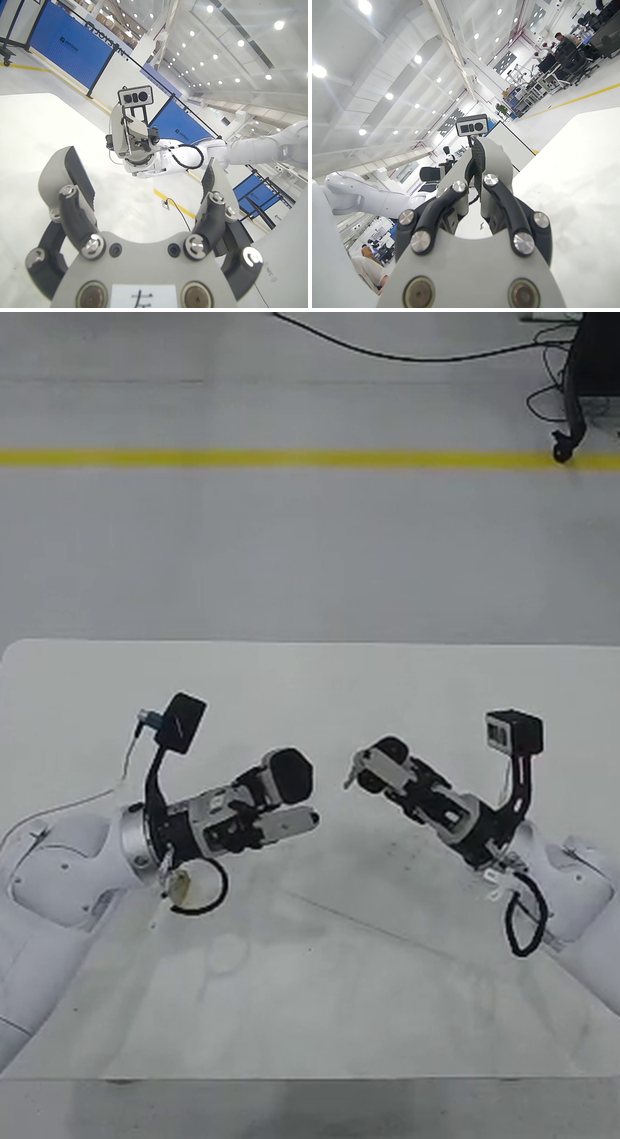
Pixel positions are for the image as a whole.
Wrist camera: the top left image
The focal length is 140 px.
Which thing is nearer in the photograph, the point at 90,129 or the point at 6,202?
the point at 6,202

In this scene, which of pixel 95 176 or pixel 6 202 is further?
pixel 95 176

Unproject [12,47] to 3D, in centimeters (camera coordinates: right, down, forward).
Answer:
(-248.6, -188.3, 206.7)

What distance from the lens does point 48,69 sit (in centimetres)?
247.3

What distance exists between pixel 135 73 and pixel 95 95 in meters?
0.968

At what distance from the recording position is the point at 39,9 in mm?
2082

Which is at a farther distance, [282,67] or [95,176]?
[282,67]

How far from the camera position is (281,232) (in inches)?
12.14

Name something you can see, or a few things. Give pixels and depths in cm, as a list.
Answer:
- label (143,295): 4.7 cm
- blue panels (68,49): 247.8 cm

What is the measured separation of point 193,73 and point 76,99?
5.810 metres

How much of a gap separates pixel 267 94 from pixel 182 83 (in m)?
3.374

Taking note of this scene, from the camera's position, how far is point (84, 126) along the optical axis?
22.03 inches

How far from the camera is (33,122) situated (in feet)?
1.219

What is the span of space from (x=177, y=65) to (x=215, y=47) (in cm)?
177.4

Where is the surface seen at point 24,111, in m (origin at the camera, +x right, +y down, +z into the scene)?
(-0.380, -0.124, 0.375)

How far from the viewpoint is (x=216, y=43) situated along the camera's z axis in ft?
15.598

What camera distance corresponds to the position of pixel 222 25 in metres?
4.125

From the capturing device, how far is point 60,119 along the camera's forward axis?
472 mm
